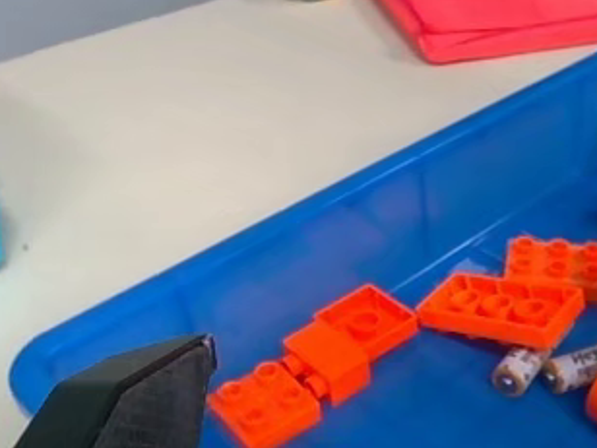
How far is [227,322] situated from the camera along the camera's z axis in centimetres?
27.3

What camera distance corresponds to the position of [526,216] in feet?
1.182

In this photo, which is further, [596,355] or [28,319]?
[28,319]

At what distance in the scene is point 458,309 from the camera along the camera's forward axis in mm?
293

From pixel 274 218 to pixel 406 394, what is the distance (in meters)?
0.080

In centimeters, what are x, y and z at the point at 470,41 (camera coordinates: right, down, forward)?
(12.2, -12.9, 54.5)

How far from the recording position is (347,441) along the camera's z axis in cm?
26.1

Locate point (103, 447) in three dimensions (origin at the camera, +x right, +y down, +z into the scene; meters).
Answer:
(-0.018, 0.020, 0.070)

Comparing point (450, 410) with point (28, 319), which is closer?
point (450, 410)

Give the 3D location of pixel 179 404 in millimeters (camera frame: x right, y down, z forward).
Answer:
(-14, 21, 89)

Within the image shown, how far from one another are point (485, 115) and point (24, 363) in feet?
0.682

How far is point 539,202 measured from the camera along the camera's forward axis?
0.368 meters

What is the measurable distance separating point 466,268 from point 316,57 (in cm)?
28.1

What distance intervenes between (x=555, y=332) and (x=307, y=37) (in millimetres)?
384

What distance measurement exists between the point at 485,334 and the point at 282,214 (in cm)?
8.8

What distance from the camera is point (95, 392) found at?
0.252 feet

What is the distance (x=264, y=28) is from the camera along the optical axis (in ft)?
2.035

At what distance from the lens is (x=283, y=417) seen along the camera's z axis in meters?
0.262

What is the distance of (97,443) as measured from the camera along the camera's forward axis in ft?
0.228

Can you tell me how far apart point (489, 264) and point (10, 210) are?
0.252 metres
